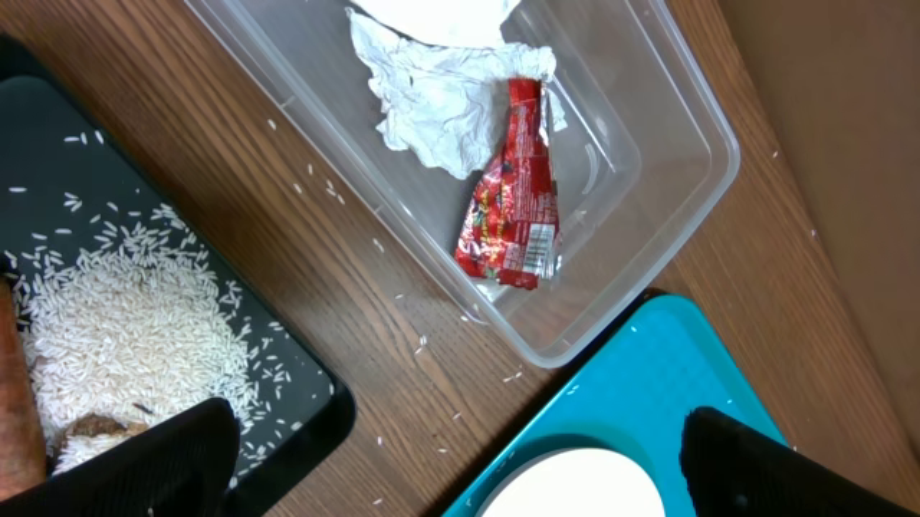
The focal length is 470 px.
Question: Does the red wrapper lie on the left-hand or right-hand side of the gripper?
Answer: Right.

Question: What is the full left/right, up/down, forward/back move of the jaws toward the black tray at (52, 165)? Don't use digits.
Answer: Twenty-two centimetres left / one centimetre up / seventeen centimetres forward.

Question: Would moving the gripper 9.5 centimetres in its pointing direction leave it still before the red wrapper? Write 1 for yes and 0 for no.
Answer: 1

